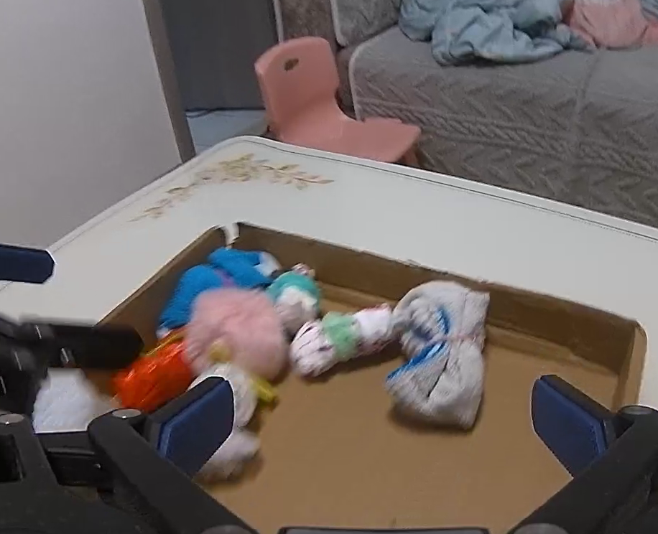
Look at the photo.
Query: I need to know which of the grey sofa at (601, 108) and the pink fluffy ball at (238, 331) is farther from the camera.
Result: The grey sofa
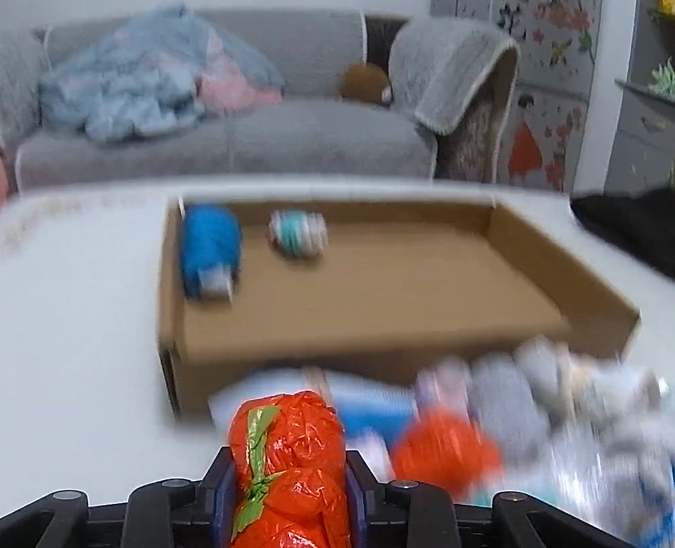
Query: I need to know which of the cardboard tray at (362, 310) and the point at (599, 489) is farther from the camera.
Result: The cardboard tray at (362, 310)
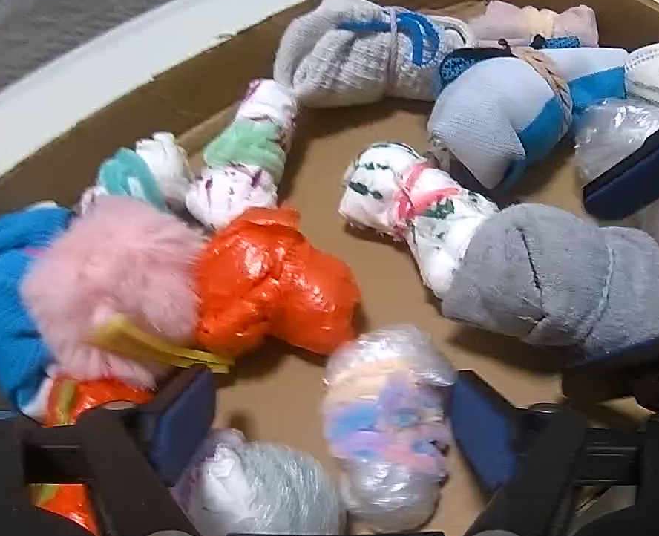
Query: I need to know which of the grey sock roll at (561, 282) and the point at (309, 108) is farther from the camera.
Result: The point at (309, 108)
